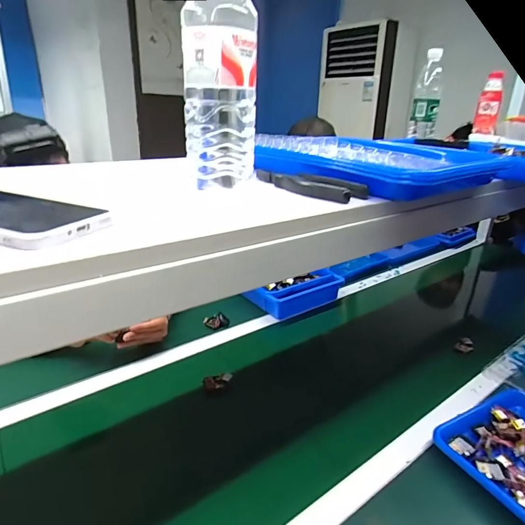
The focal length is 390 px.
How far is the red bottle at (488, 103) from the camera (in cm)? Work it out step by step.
Edge pixels: (496, 71), (483, 134)
Physical size ≈ 20.5 cm
Size in pixels = √((496 - 483)² + (134 - 71)²) = 64 px
Depth = focal length · physical size / size in pixels = 390 · 20.5 / 64 = 124.9 cm
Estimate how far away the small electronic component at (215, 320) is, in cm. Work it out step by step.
Edge pixels: (206, 327), (227, 318)
Physical size ≈ 5.9 cm
Size in pixels = √((227 - 206)² + (327 - 318)²) = 23 px
Depth = focal length · physical size / size in pixels = 390 · 5.9 / 23 = 100.0 cm
